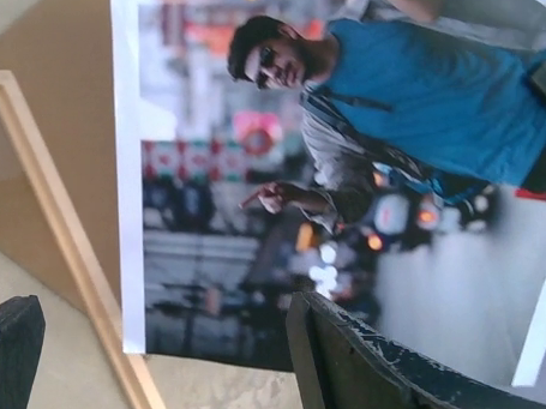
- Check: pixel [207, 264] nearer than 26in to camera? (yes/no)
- Yes
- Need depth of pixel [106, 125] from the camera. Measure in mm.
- About 548mm
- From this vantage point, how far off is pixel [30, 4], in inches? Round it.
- About 21in
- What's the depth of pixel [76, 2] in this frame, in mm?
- About 584mm
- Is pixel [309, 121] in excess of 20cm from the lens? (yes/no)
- Yes
